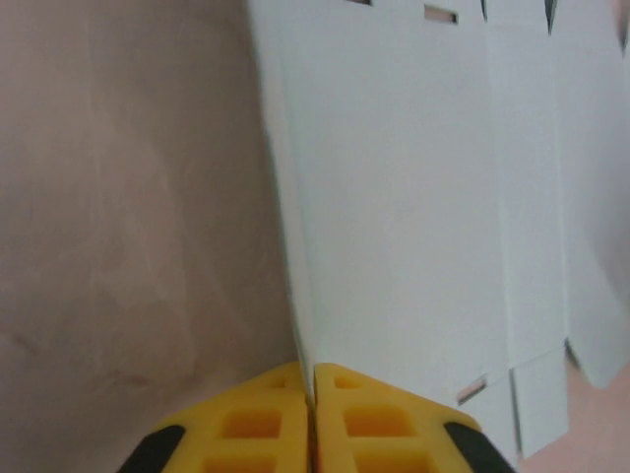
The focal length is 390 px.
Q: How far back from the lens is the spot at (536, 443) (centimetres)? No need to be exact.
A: 19cm
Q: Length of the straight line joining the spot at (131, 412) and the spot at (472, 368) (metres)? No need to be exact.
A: 0.13m
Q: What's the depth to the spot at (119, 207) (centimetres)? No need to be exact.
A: 9cm
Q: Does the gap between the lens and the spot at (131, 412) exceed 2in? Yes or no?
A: yes
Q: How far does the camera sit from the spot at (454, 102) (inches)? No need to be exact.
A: 6in
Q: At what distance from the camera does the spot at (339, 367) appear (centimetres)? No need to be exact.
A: 9cm
